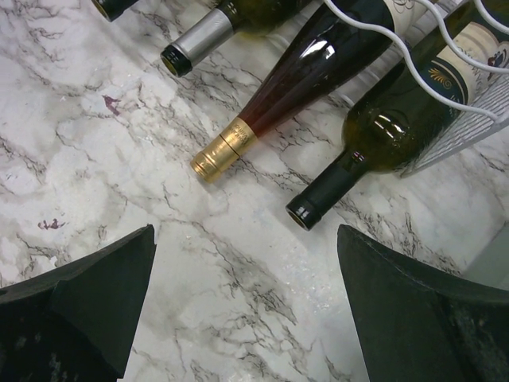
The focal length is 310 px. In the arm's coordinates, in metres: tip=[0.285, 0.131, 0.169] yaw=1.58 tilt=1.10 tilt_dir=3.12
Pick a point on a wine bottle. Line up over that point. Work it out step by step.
Wine bottle: pixel (396, 119)
Going straight down, the gripper lands at: (243, 250)
Error right in the image ≈ 0.127 m
Error up in the image ≈ 0.102 m
Image right, in the arm's axes = (cos(yaw), sin(yaw)) = (cos(1.58), sin(1.58)) = (-0.009, 1.000)
Image up, in the arm's axes = (-sin(yaw), cos(yaw)) = (-1.000, -0.009)
Move = error right × image right + error up × image up = 0.127 × (-0.009, 1.000) + 0.102 × (-1.000, -0.009) = (-0.103, 0.126) m
Goal = tip + move = (0.285, 0.131) + (-0.103, 0.126) = (0.182, 0.257) m
Length of the move = √((-0.103)² + 0.126²) = 0.163 m
Already lined up (within 0.02 m)? 0.163 ≥ 0.02, so no
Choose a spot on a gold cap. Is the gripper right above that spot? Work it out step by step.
Gold cap: pixel (235, 139)
Going straight down, the gripper lands at: (243, 250)
Error right in the image ≈ -0.007 m
Error up in the image ≈ 0.096 m
Image right, in the arm's axes = (cos(yaw), sin(yaw)) = (cos(1.58), sin(1.58)) = (-0.009, 1.000)
Image up, in the arm's axes = (-sin(yaw), cos(yaw)) = (-1.000, -0.009)
Move = error right × image right + error up × image up = -0.007 × (-0.009, 1.000) + 0.096 × (-1.000, -0.009) = (-0.096, -0.008) m
Goal = tip + move = (0.285, 0.131) + (-0.096, -0.008) = (0.189, 0.123) m
Length of the move = √((-0.096)² + (-0.008)²) = 0.096 m
Lined up (within 0.02 m)? 0.096 ≥ 0.02, so no
